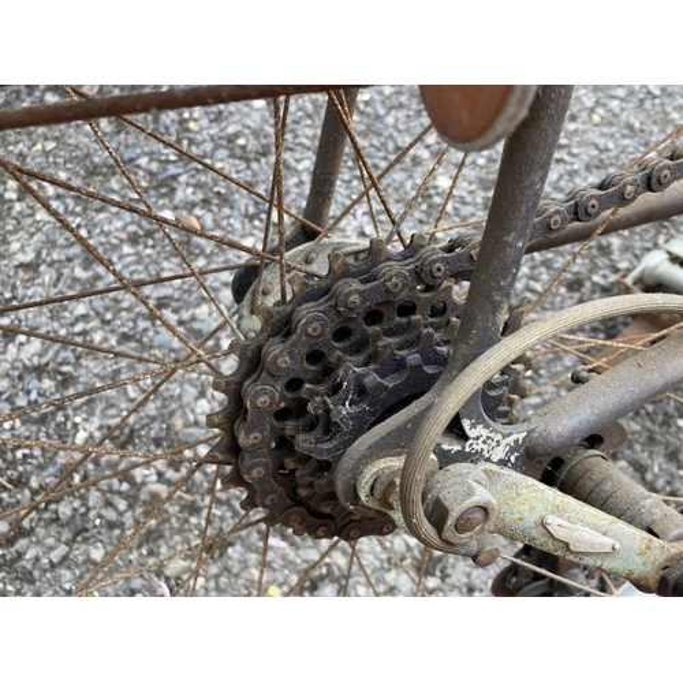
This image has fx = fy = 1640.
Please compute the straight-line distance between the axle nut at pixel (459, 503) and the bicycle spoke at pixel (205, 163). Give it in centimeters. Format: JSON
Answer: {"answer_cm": 16.2}
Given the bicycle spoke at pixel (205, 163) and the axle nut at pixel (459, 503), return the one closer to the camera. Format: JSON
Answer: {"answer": "axle nut"}
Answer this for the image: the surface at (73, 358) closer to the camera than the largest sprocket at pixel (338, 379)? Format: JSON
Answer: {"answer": false}
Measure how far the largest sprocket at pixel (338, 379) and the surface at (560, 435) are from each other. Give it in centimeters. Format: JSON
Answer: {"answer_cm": 6.6}
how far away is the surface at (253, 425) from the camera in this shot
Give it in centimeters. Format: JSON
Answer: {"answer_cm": 48.7}
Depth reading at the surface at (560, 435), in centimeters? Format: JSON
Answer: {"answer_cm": 47.2}
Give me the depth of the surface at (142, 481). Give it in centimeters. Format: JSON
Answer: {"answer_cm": 65.9}
